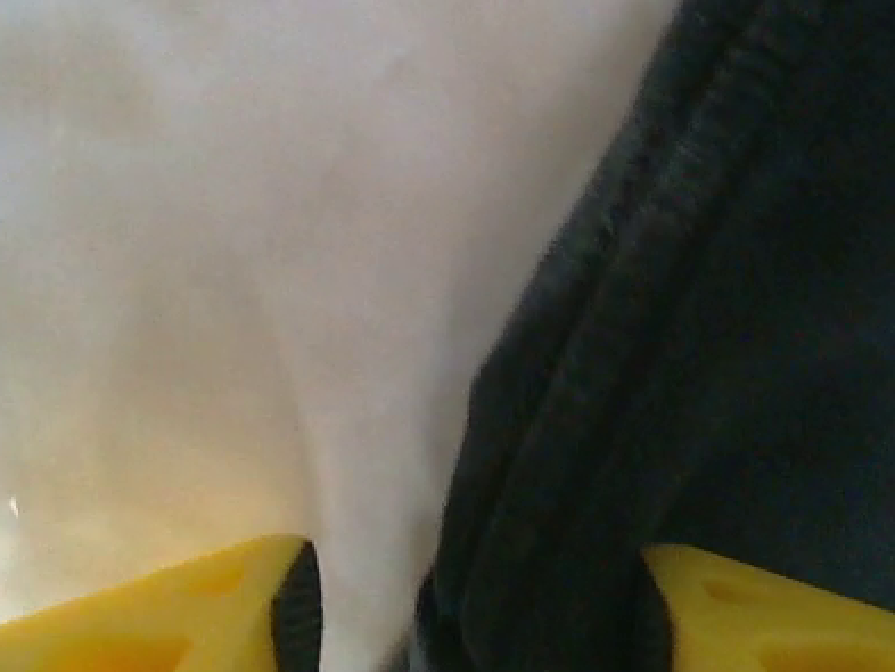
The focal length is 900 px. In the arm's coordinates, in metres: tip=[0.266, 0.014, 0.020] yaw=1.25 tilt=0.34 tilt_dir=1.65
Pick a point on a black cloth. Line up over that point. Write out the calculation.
Black cloth: pixel (857, 331)
Spot straight below the gripper: (473, 585)
Offset right in the image ≈ 0.044 m
Offset up in the image ≈ 0.024 m
Image right, in the arm's axes = (cos(yaw), sin(yaw)) = (cos(1.25), sin(1.25)) = (0.315, 0.949)
Image up, in the arm's axes = (-sin(yaw), cos(yaw)) = (-0.949, 0.315)
Move = offset right · image right + offset up · image up = 0.044 · (0.315, 0.949) + 0.024 · (-0.949, 0.315) = (-0.009, 0.049) m
Target = tip + move = (0.266, 0.014) + (-0.009, 0.049) = (0.257, 0.063) m
Length of the move = √((-0.009)² + 0.049²) = 0.050 m
Lined up to begin with (within 0.02 m)? 0.050 ≥ 0.02, so no
